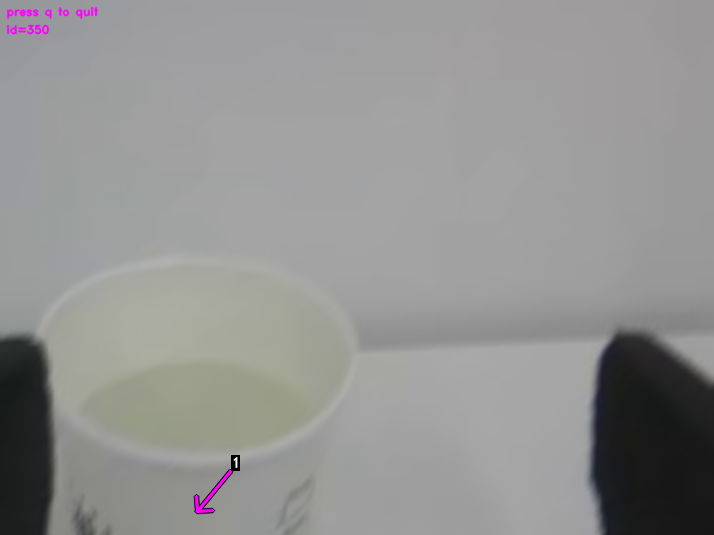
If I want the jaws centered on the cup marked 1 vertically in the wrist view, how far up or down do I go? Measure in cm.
9.1 down
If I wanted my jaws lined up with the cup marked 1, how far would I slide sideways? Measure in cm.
2.7 to the left
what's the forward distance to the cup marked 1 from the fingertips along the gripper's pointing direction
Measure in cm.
8.8
